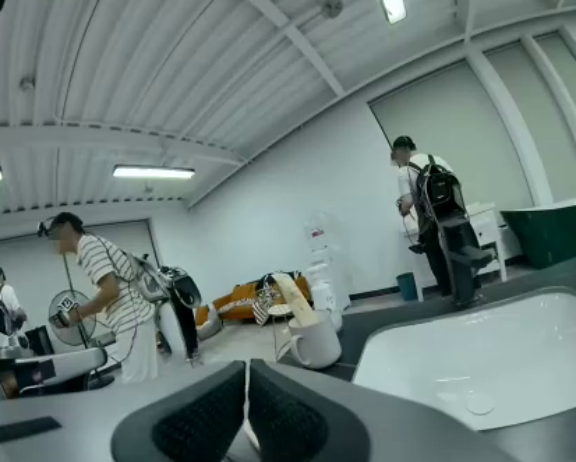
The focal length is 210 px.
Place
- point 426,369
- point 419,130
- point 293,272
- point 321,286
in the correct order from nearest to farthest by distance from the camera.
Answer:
point 426,369 < point 321,286 < point 419,130 < point 293,272

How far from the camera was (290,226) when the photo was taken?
3341mm

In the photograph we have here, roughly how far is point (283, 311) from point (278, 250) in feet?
5.271

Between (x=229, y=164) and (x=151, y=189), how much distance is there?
1.531 metres

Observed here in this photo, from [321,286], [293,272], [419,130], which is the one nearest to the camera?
[321,286]

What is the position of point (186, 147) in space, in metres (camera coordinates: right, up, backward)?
(-1.405, 1.241, -2.732)

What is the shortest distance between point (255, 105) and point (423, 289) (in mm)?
3017

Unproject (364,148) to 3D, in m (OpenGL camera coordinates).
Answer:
(1.021, 1.097, -2.735)

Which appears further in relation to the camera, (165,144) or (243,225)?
(243,225)

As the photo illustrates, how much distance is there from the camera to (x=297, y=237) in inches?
129.69

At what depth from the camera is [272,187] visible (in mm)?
3444

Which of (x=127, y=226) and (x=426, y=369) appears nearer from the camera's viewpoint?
(x=426, y=369)

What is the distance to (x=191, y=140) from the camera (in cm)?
276.9

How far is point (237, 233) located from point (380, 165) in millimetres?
2589

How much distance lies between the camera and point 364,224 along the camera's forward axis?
9.194 ft

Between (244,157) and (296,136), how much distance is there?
96.2cm

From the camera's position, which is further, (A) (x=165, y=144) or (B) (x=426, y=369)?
(A) (x=165, y=144)

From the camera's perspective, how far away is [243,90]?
2267 mm

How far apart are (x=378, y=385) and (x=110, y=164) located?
11.327ft

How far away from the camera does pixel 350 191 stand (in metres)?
2.863

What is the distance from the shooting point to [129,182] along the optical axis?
287.6 centimetres

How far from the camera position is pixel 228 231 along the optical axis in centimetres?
394.6

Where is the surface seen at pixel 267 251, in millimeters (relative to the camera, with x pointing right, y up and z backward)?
(-355, -357, -3573)
